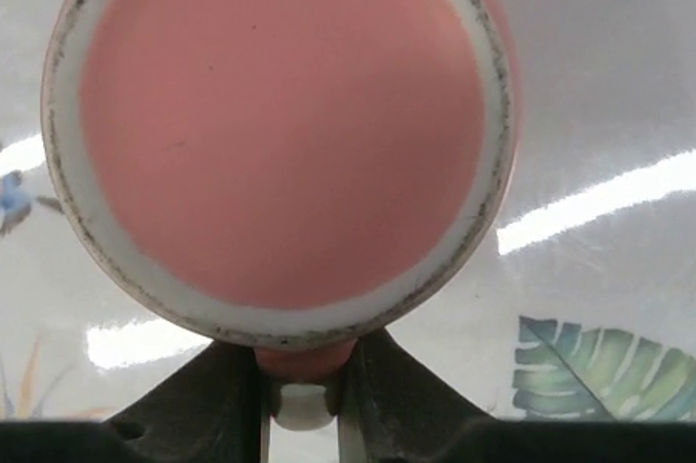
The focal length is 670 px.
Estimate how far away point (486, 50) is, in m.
0.081
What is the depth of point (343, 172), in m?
0.082
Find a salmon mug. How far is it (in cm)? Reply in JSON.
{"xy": [278, 91], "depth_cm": 8.1}
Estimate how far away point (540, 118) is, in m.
0.182
